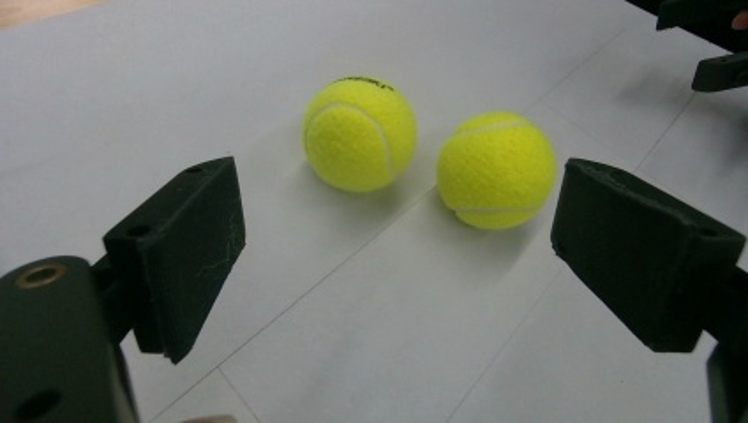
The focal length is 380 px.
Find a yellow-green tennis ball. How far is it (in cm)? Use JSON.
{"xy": [359, 120], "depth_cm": 19.4}
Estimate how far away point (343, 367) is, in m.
0.184
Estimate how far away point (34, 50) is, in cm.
27.2
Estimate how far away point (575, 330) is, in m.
0.212
